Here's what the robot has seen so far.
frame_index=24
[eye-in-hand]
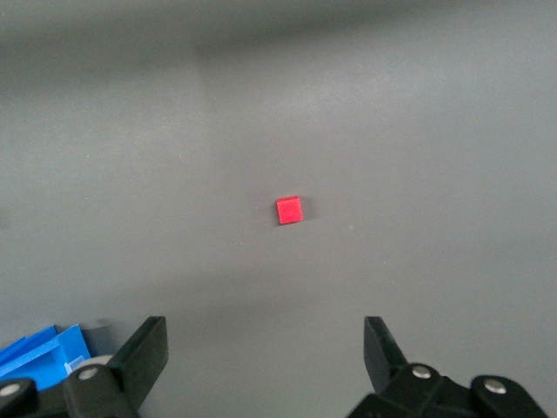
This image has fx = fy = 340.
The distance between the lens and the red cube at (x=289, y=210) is 556 millimetres.
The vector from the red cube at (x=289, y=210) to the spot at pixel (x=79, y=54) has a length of 418 millimetres.
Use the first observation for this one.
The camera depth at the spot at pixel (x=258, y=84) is 539 millimetres.
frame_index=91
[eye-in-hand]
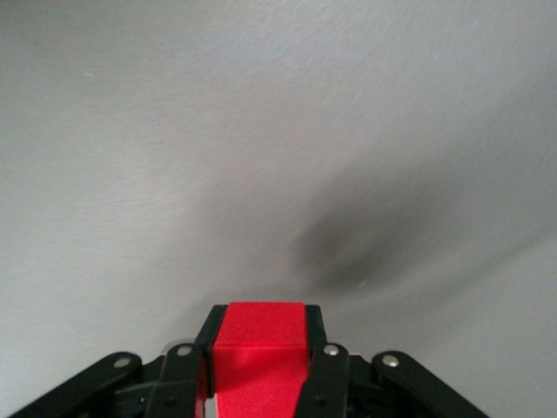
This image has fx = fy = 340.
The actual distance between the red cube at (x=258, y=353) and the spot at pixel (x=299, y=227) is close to 84 millimetres.
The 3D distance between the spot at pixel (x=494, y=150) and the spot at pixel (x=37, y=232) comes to 263 millimetres.
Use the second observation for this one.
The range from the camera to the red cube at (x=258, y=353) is 117 millimetres.
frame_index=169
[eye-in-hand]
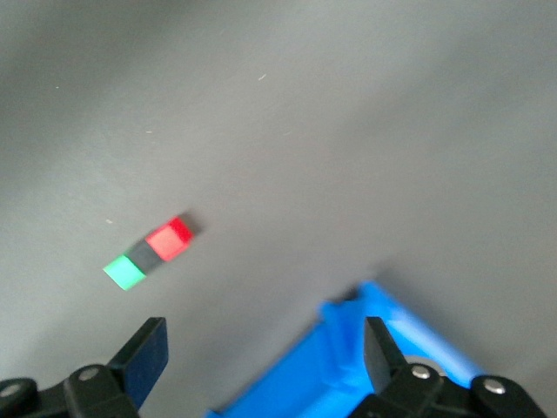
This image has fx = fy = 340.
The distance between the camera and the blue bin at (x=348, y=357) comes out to 356 millimetres.
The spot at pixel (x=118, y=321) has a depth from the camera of 476 millimetres.
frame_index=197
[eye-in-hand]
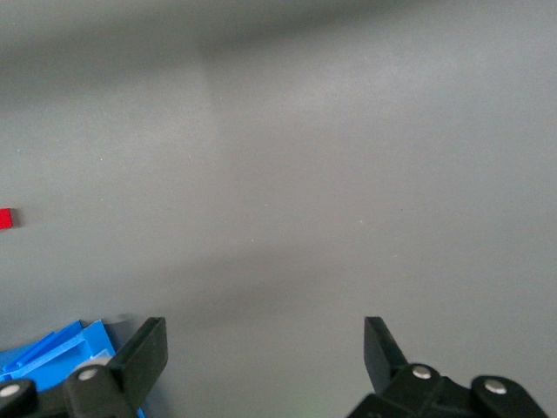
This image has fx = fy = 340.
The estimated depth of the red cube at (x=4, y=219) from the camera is 590 millimetres.
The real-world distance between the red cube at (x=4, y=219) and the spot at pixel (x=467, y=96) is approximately 809 millimetres.
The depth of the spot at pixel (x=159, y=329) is 144 millimetres.
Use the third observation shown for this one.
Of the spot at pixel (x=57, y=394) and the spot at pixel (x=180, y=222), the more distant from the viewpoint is the spot at pixel (x=180, y=222).
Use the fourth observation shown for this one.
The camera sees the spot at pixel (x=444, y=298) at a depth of 593 millimetres.
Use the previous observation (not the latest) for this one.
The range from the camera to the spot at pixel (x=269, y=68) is 386 millimetres.
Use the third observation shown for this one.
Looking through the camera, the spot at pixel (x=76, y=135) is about 394 millimetres away.
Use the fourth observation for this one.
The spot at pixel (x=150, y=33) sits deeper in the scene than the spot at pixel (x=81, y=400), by 435 millimetres.
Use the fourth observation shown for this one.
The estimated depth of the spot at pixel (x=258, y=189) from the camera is 571 millimetres.
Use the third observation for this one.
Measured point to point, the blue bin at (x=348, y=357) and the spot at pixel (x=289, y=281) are 144 millimetres apart.
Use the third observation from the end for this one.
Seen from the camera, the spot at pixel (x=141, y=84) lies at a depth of 174 millimetres.
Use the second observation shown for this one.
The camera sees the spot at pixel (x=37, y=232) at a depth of 206 millimetres.
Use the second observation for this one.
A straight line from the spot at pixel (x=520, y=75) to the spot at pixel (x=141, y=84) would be 185 millimetres long.
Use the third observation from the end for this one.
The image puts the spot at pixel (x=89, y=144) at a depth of 186 millimetres.
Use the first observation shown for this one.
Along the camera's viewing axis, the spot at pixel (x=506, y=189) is 563 millimetres out.
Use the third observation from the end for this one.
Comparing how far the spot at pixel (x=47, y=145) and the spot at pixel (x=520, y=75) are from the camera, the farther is the spot at pixel (x=47, y=145).
